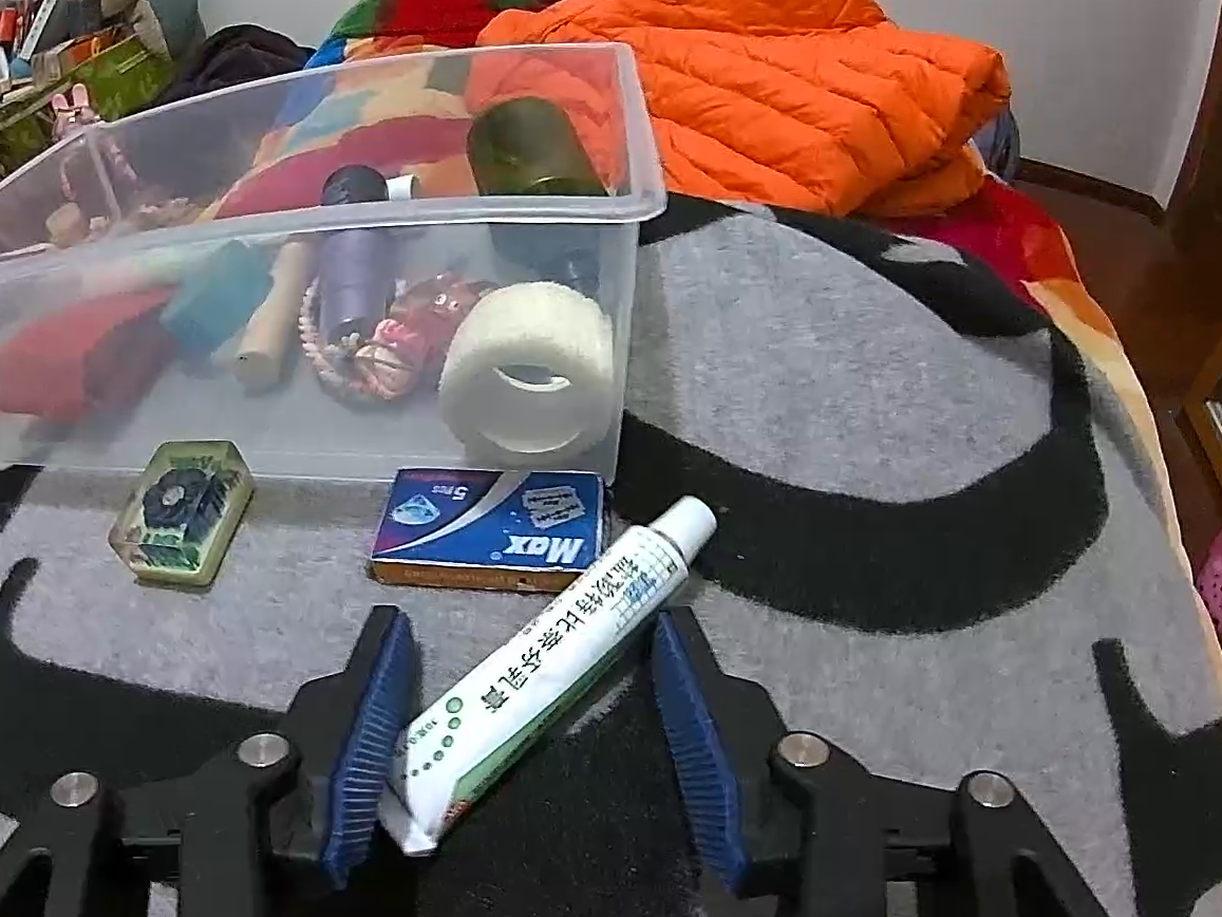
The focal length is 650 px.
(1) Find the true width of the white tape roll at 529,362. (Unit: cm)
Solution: Around 3.4 centimeters.
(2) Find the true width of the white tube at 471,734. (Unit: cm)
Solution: Around 1.5 centimeters.
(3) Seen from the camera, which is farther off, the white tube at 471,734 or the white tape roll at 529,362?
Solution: The white tape roll.
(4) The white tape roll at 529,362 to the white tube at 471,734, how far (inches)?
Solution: Around 2.7 inches.
